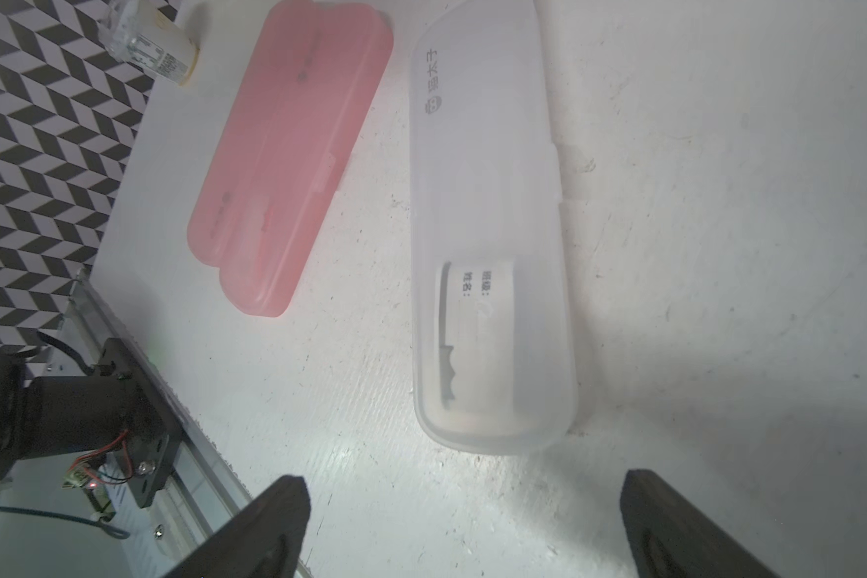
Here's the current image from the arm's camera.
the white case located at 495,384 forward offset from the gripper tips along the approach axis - 5.1 cm
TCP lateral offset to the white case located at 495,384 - right 2.3 cm
